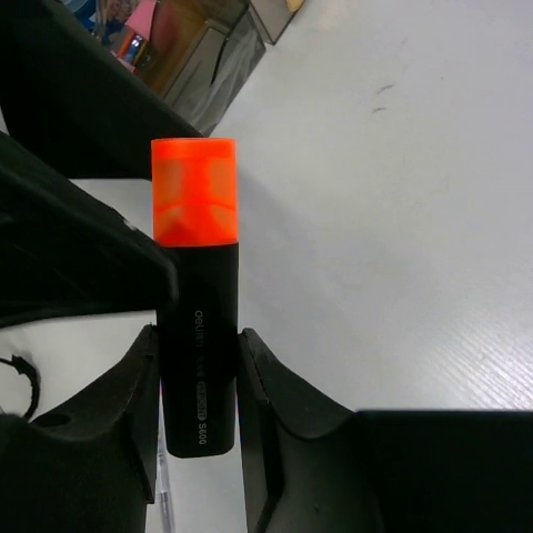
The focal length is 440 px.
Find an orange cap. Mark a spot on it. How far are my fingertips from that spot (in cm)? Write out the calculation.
Where the fingertips would meet: pixel (200, 335), depth ≈ 14.9 cm
Orange cap: pixel (194, 188), depth ≈ 12.9 cm
Forward = object depth - fingertip depth = 12.9 - 14.9 = -2.0 cm
Right of the fingertips ≈ -0.1 cm
Down from the fingertips ≈ -4.6 cm
Straight-line distance = √(forward² + right² + down²) = √((-2.0)² + (-0.1)² + (-4.6)²) = 5.0 cm
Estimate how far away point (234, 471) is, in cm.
35.4
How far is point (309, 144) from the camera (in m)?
0.358
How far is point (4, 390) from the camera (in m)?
0.482
